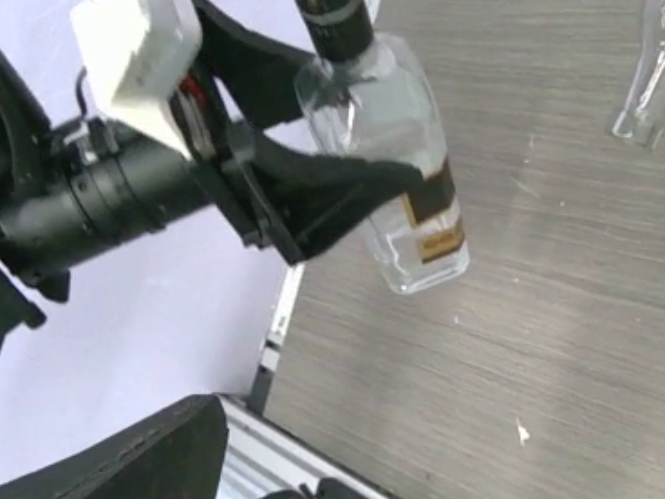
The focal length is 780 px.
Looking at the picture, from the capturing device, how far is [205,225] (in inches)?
34.41

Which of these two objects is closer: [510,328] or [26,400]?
[510,328]

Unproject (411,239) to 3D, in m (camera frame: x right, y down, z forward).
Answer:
(0.049, -0.006, 0.474)

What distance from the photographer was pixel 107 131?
1.298 ft

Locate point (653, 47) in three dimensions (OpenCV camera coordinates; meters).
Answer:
(0.176, -0.111, 0.417)

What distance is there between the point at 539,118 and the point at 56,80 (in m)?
0.424

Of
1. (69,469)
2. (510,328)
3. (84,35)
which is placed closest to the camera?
(69,469)

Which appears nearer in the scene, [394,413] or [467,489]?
[467,489]

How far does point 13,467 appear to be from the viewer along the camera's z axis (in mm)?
798

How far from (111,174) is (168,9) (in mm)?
94

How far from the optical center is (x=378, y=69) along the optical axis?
15.40 inches

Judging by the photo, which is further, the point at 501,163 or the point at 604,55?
the point at 501,163

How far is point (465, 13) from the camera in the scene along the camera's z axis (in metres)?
0.746

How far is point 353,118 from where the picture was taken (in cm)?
39.4

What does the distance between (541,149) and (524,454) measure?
0.254 metres

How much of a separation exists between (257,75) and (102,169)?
97mm

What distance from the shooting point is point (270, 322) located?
91.0 centimetres

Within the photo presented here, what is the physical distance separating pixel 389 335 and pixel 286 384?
154mm

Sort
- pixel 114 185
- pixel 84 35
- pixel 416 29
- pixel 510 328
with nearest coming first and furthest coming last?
pixel 84 35, pixel 114 185, pixel 510 328, pixel 416 29

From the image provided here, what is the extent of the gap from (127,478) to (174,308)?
2.543 ft

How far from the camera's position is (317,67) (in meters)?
0.404

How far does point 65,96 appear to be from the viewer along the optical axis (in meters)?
0.753

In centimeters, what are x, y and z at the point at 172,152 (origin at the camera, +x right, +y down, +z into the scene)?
(-7.3, -4.4, 38.9)
